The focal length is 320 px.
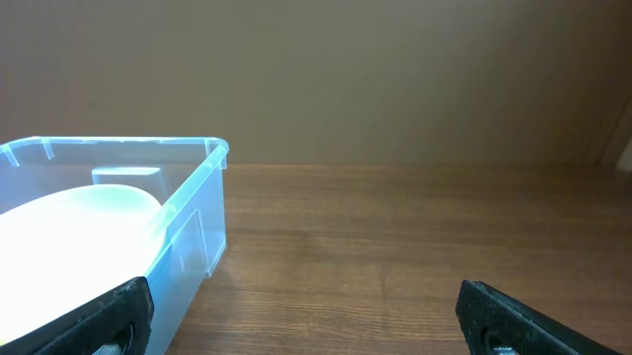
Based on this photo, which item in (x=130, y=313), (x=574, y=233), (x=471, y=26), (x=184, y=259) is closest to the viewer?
(x=130, y=313)

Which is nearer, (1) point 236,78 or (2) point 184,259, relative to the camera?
(2) point 184,259

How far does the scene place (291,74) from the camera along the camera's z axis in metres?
0.563

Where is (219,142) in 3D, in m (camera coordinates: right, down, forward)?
(-0.106, -0.039, 0.365)

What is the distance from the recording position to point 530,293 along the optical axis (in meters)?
0.332

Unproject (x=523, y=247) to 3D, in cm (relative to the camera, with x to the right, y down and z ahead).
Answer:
(26.5, 8.9, 40.0)

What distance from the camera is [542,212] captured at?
18.59 inches

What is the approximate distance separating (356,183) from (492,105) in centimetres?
28.7

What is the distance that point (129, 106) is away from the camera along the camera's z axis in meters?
0.605

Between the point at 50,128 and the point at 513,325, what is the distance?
31.83 inches

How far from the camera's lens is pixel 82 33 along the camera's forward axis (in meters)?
0.543

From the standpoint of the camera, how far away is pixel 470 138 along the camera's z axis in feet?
1.998

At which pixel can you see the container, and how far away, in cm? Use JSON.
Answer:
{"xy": [193, 206], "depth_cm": 28.3}

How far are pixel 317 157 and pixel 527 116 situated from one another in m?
0.397

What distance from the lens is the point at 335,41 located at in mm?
535

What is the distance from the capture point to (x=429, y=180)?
567 mm

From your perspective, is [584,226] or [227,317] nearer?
[227,317]

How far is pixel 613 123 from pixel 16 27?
107.2 cm
